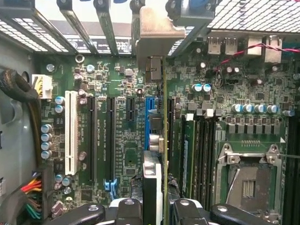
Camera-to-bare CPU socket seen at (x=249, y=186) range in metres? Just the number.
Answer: 0.244
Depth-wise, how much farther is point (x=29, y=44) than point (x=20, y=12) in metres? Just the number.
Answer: 0.064
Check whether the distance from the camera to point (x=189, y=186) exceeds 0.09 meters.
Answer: Yes.
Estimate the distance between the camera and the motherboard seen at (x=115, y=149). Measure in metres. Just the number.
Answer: 0.231
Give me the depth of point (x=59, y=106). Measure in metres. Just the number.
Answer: 0.216
